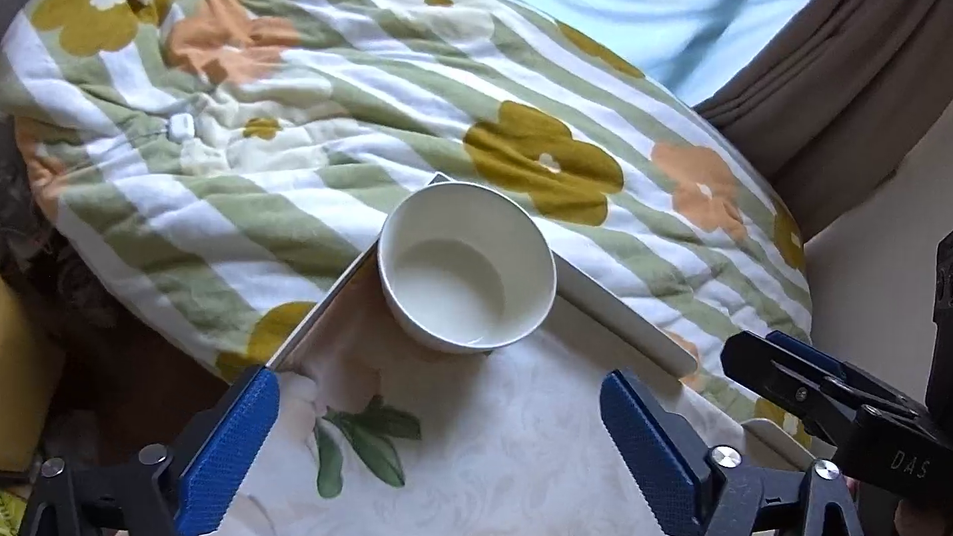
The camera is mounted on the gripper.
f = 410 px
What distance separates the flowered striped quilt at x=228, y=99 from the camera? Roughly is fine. 56 centimeters
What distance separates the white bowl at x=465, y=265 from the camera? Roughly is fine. 30 centimeters
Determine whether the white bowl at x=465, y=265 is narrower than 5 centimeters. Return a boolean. false
